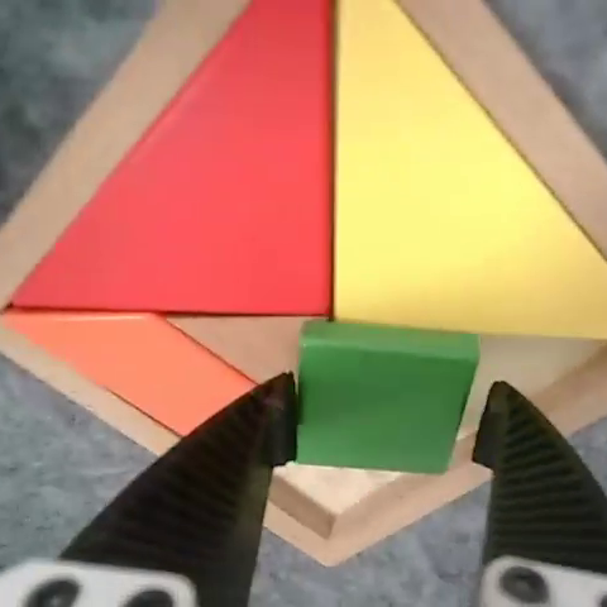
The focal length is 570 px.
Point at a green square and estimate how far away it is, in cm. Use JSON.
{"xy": [377, 410], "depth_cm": 12.6}
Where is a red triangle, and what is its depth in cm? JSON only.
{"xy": [226, 190], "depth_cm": 11.0}
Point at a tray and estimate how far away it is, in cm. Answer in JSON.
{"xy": [105, 151], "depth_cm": 10.9}
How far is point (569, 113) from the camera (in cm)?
11.0
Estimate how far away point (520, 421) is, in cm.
10.9
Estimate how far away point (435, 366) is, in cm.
11.9
